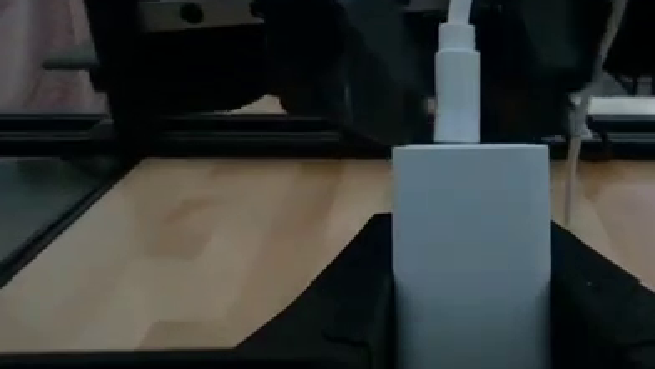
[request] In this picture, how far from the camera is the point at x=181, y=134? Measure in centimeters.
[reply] 59.0 centimetres
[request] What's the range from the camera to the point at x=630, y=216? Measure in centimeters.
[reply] 40.9 centimetres
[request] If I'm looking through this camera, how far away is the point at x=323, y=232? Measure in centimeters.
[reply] 43.3 centimetres
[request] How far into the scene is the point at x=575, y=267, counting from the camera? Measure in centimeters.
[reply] 7.5 centimetres
